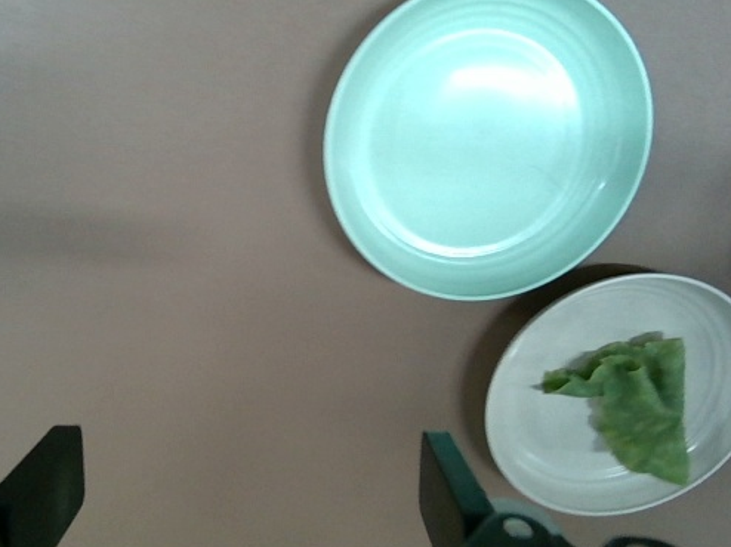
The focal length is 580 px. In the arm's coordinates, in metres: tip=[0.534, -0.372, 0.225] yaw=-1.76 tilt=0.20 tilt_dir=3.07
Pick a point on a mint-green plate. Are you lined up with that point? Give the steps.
Mint-green plate: at (489, 132)
Spot straight below the gripper: (264, 237)
Gap right in the image ≈ 0.144 m
Gap up in the image ≈ 0.068 m
Image right, in the arm's axes = (cos(yaw), sin(yaw)) = (cos(-1.76), sin(-1.76)) = (-0.188, -0.982)
Image up, in the arm's axes = (-sin(yaw), cos(yaw)) = (0.982, -0.188)
Move = gap right × image right + gap up × image up = 0.144 × (-0.188, -0.982) + 0.068 × (0.982, -0.188) = (0.040, -0.154) m
New position = tip + move = (0.534, -0.372) + (0.040, -0.154) = (0.574, -0.526) m
Length of the move = √(0.040² + (-0.154)²) = 0.159 m
Lined up (within 0.02 m)? 0.159 ≥ 0.02, so no
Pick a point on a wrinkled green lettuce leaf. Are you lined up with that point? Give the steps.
Wrinkled green lettuce leaf: at (634, 376)
Spot straight below the gripper: (264, 237)
Gap right in the image ≈ 0.252 m
Gap up in the image ≈ -0.099 m
Image right, in the arm's axes = (cos(yaw), sin(yaw)) = (cos(-1.76), sin(-1.76)) = (-0.188, -0.982)
Image up, in the arm's axes = (-sin(yaw), cos(yaw)) = (0.982, -0.188)
Move = gap right × image right + gap up × image up = 0.252 × (-0.188, -0.982) + (-0.099) × (0.982, -0.188) = (-0.145, -0.229) m
New position = tip + move = (0.534, -0.372) + (-0.145, -0.229) = (0.389, -0.601) m
Length of the move = √((-0.145)² + (-0.229)²) = 0.271 m
Lined up (within 0.02 m)? 0.271 ≥ 0.02, so no
